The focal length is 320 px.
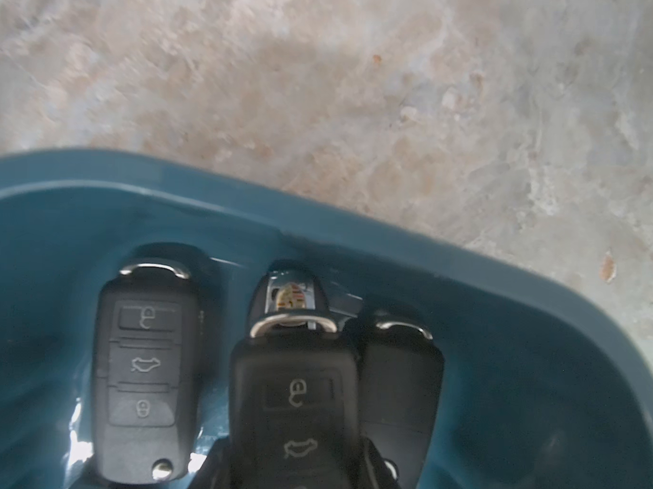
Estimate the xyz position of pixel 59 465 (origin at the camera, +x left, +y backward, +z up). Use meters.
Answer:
(0.096, -0.102, -0.075)

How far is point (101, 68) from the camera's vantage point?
0.355ft

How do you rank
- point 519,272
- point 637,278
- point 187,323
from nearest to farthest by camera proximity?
1. point 519,272
2. point 187,323
3. point 637,278

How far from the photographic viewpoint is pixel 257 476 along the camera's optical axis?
7.6 cm

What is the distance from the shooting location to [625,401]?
0.07 meters

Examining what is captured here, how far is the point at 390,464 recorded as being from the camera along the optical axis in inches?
4.37

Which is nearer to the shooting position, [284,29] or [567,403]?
[567,403]

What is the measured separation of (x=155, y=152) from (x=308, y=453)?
105 millimetres

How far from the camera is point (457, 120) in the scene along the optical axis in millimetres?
133

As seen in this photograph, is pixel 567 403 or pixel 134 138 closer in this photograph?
pixel 567 403

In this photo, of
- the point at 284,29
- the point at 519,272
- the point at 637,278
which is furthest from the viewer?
the point at 637,278

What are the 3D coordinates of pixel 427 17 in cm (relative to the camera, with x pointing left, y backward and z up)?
(-3.7, -13.0, 7.9)

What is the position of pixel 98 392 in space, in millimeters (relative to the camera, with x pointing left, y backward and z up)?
(72, -91, -43)

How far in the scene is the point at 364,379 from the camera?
110 millimetres

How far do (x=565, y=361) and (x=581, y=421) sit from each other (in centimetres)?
1.7

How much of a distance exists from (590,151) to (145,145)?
0.569 feet

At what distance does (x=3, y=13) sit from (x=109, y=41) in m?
0.04

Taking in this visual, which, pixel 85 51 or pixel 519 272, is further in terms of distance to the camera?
pixel 85 51

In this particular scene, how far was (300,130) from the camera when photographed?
12.3 centimetres

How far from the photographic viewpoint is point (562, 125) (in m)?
0.14

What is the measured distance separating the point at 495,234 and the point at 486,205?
0.01m

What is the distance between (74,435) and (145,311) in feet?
0.19

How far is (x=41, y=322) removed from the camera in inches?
3.27
